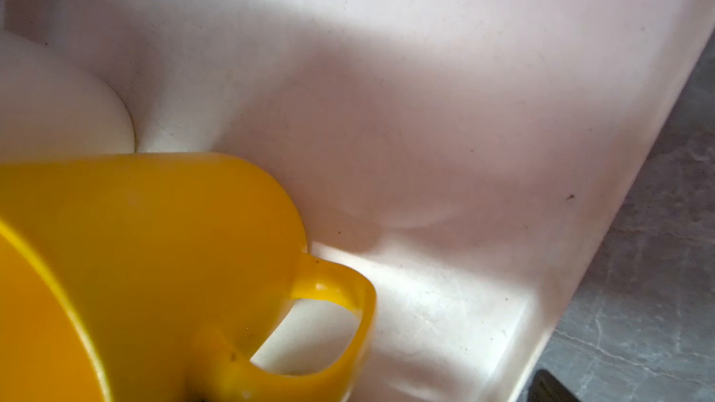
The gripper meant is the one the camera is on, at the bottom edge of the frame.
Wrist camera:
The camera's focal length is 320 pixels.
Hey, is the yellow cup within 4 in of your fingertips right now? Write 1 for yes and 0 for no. 1
